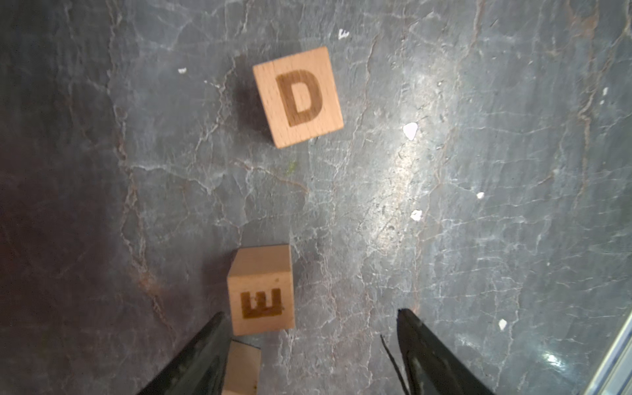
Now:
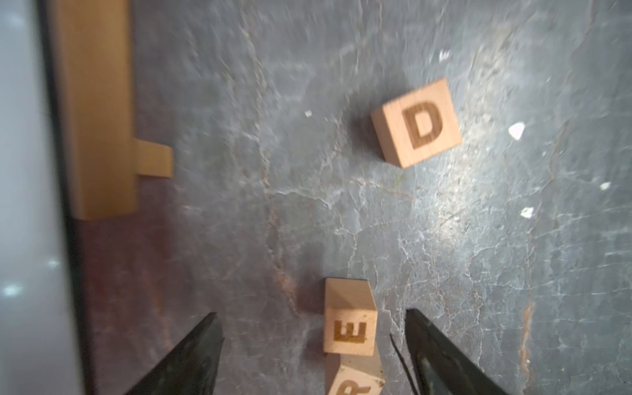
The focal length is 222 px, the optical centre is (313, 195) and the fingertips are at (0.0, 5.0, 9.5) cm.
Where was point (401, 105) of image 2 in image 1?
[275, 70]
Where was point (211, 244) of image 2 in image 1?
[35, 229]
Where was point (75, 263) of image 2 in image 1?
out of view
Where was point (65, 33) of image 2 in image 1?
out of view
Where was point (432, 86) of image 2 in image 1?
[311, 54]
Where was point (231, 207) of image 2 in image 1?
[68, 180]
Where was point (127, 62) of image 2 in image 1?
out of view
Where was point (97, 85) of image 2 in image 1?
out of view
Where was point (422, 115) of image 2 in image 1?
[299, 87]
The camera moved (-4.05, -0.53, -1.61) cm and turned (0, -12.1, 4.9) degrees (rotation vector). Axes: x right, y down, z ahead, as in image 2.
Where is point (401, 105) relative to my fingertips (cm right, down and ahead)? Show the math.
Match in image 1: (275, 70)
Lens distortion: small
Corrected for the turn = (275, 70) rotated by (0, 12.1, -4.9) degrees = (312, 74)
Disparity in x = 312 − 401 = -89 px
Pixels from centre = 312 − 313 = -1 px
Depth = (focal length × move right − pixels from centre × move ahead) ÷ disparity = (222 × (-4.05) − (-1) × (-1.61)) ÷ (-89) = (-899.1 − 1.61) ÷ (-89) = -900.71 ÷ (-89) = 10.1 cm
Right of the camera ≈ 4.0 cm
Down from the camera ≈ -3.8 cm
From the fingertips = (right, down, depth) − fingertips = (4.0, -3.8, 10.1) − (0.0, 5.0, 9.5) = (4.0, -8.8, 0.6) cm
Would closing now pinch that exact spot? no
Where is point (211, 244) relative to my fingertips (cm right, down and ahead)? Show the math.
Match in image 1: (35, 229)
Lens distortion: small
Corrected for the turn = (35, 229) rotated by (0, 12.1, -4.9) degrees = (134, 240)
Disparity in x = 134 − 211 = -77 px
Pixels from centre = 134 − 313 = -179 px
Depth = (focal length × move right − pixels from centre × move ahead) ÷ disparity = (222 × (-4.05) − (-179) × (-1.61)) ÷ (-77) = (-899.1 − 288.19) ÷ (-77) = -1187.29 ÷ (-77) = 15.4 cm
Right of the camera ≈ -7.2 cm
Down from the camera ≈ 3.2 cm
From the fingertips = (right, down, depth) − fingertips = (-7.2, 3.2, 15.4) − (0.0, 5.0, 9.5) = (-7.2, -1.8, 5.9) cm
Would closing now pinch that exact spot? no
